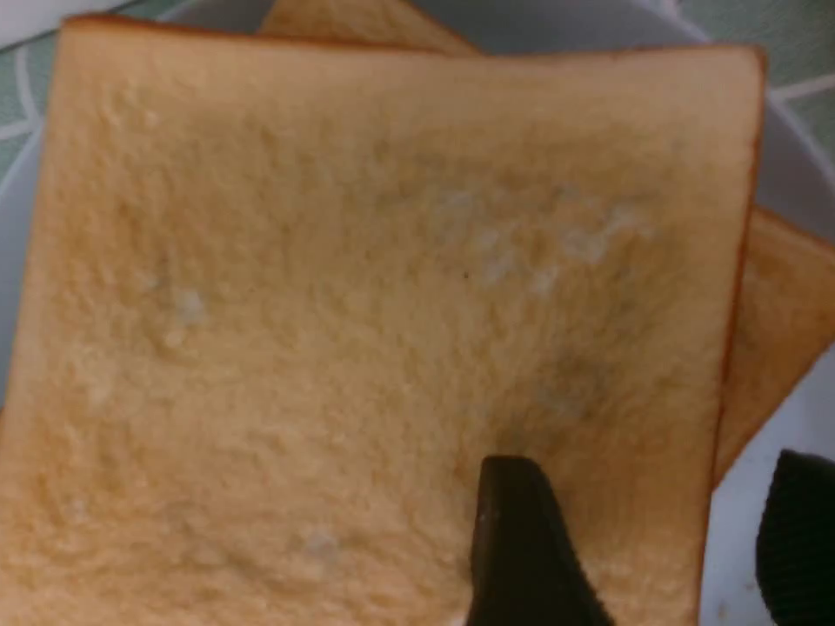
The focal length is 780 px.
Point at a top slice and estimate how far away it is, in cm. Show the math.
Location: (351, 305)
Edge pixels: (19, 320), (724, 353)
Span in the image = √((724 − 19)² + (353 − 320)²) = 706 px
Actual span ≈ 11.5 cm
Depth = focal length × actual span / span in the image = 780 × 11.5 / 706 = 12.7 cm
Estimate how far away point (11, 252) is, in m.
0.17
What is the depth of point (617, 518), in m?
0.13
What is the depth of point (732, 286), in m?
0.13
